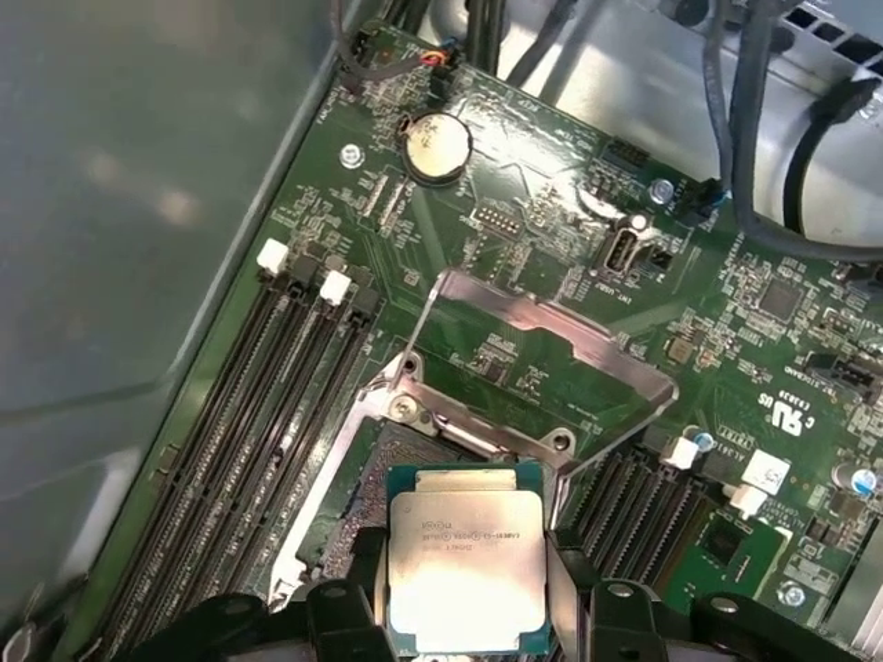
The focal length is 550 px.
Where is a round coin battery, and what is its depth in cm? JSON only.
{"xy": [435, 145], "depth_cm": 17.0}
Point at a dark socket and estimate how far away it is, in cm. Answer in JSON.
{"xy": [414, 455], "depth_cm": 17.5}
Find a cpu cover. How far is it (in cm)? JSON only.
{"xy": [569, 330], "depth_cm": 17.8}
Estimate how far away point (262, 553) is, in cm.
17.8
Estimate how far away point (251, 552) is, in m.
0.177
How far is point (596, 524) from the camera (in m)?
0.177
